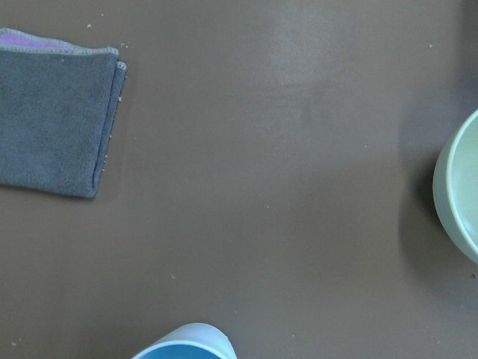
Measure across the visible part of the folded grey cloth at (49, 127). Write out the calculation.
True size: about 12.7 cm
Endpoints: (39, 190), (64, 42)
Size in pixels = sqrt((64 - 39)^2 + (190 - 42)^2) = 150 px
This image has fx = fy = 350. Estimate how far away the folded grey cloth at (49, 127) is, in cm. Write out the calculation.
Distance from the camera = focal length * true size / size in pixels = 350 * 12.7 / 150 = 29.6 cm
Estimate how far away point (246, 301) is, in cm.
26.8
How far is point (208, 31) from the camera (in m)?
0.304
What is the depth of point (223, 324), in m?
0.265
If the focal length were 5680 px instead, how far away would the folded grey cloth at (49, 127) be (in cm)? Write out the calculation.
Distance from the camera = focal length * true size / size in pixels = 5680 * 12.7 / 150 = 480.9 cm
